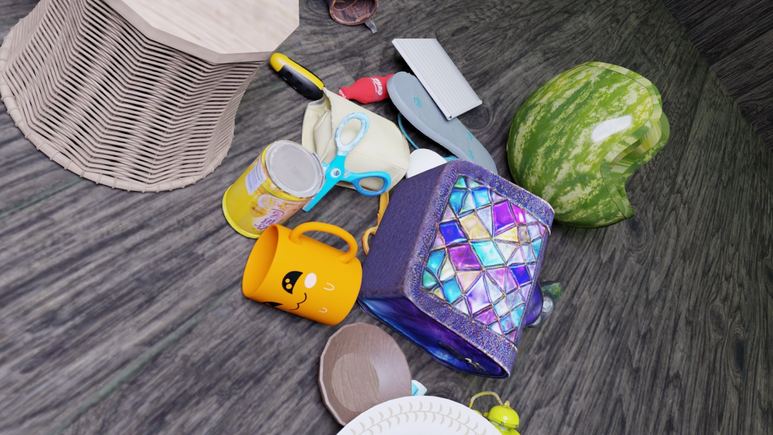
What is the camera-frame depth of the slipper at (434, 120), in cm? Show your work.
Edges: (394, 74), (496, 174)
Physical span across the view ~ 22.1 cm
Span in pixels = sqrt((496 - 394)**2 + (174 - 74)**2) = 143 px
Focal length ~ 550 px
Distance = focal length * physical span / span in pixels = 550 * 22.1 / 143 = 85.0 cm
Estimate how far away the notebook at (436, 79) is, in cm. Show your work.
Edges: (411, 38), (465, 112)
Physical span across the view ~ 14.9 cm
Span in pixels = sqrt((465 - 411)**2 + (112 - 38)**2) = 92 px
Distance = focal length * physical span / span in pixels = 550 * 14.9 / 92 = 89.1 cm
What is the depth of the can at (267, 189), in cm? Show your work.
Edges: (308, 150), (235, 230)
Physical span across the view ~ 11.1 cm
Span in pixels = sqrt((308 - 235)**2 + (230 - 150)**2) = 108 px
Distance = focal length * physical span / span in pixels = 550 * 11.1 / 108 = 56.5 cm
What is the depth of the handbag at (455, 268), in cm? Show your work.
Edges: (501, 177), (421, 348)
Physical span across the view ~ 22.2 cm
Span in pixels = sqrt((501 - 421)**2 + (348 - 177)**2) = 189 px
Distance = focal length * physical span / span in pixels = 550 * 22.2 / 189 = 64.6 cm
